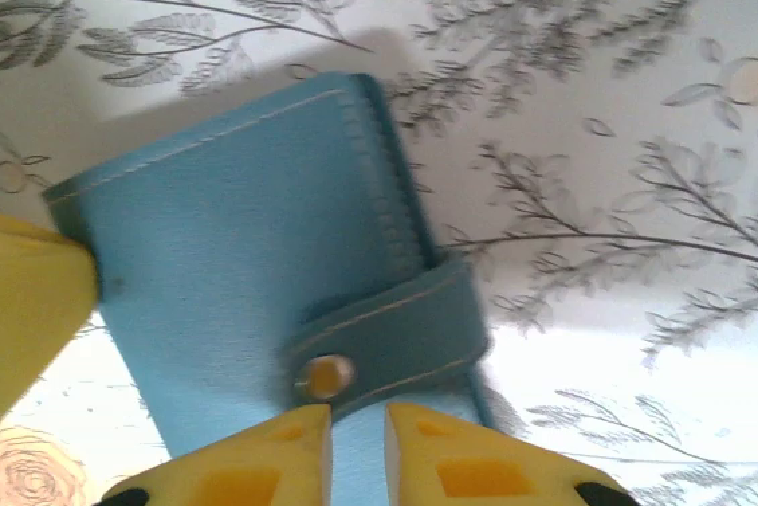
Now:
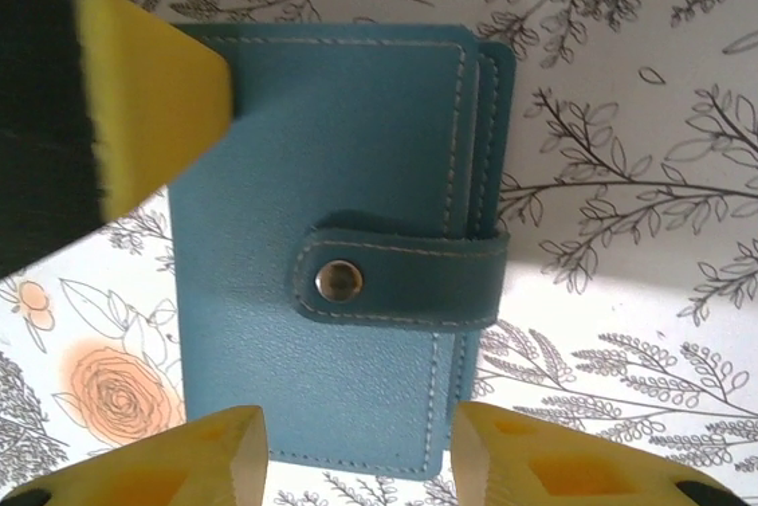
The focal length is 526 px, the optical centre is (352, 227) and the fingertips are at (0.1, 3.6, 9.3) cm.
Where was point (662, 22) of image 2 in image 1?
[606, 73]
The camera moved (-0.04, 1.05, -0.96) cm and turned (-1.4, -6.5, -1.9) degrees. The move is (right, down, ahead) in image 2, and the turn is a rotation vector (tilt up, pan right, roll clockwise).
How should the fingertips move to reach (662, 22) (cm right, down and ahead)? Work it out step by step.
Match in image 1: (606, 73)
Lens distortion: small
With the camera's turn undone = (606, 73) rotated by (1.4, 6.5, 1.9) degrees = (692, 58)
Parallax in y = 58 - 22 = 36 px
Pixels from centre = 58 - 227 = -169 px
Depth = (focal length * move down - pixels from centre * move ahead) / parallax = (526 * 1.05 - (-169) * (-0.96)) / 36 = (552.3 - 162.24) / 36 = 390.06 / 36 = 10.8 cm
Right of the camera = (x - centre x) * depth / focal length = (662 - 352) * 10.8 / 526 = 6.4 cm
Down from the camera = (y - centre y) * depth / focal length = (22 - 227) * 10.8 / 526 = -4.2 cm
From the fingertips = (right, down, depth) - fingertips = (6.4, -4.2, 10.8) - (0.1, 3.6, 9.3) = (6.3, -7.8, 1.5) cm
Is that point where the fingertips would close? no
